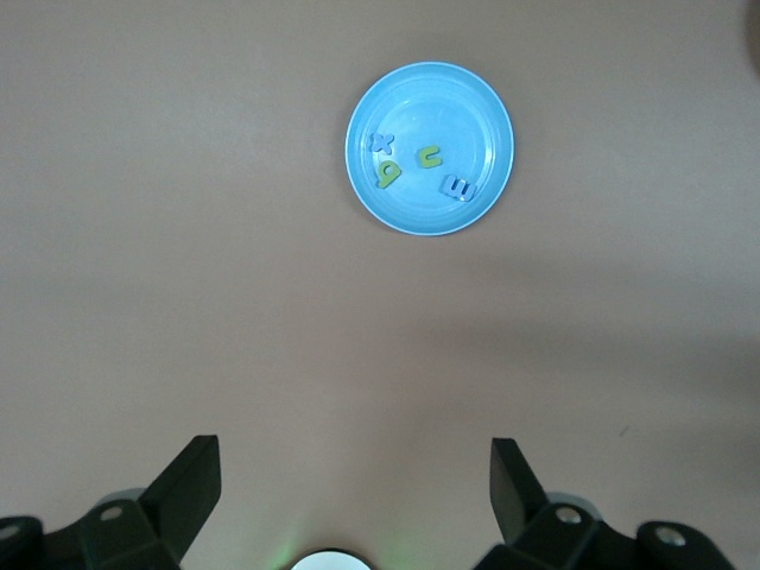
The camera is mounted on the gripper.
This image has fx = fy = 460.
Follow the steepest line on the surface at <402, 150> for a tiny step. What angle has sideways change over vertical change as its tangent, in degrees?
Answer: About 90 deg.
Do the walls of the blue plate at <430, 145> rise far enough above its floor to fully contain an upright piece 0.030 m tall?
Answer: No.
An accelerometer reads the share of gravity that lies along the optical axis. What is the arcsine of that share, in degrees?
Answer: About 79 deg.
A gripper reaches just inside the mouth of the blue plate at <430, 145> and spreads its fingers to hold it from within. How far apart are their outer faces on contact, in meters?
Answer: About 0.188 m.
